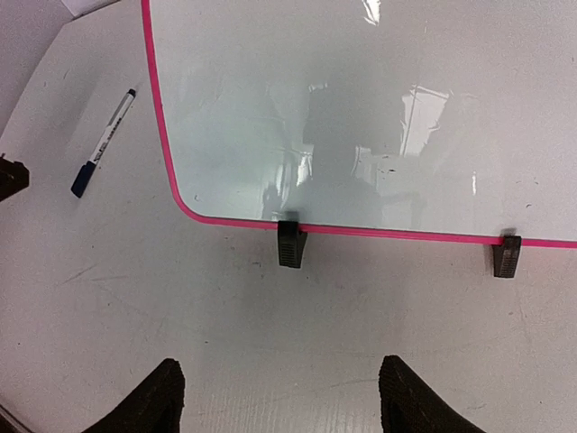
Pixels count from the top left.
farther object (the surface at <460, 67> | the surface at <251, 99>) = surface at <251, 99>
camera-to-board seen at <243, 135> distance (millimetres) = 185
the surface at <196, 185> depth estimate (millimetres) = 212
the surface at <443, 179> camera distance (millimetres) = 170
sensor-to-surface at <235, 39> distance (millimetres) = 155
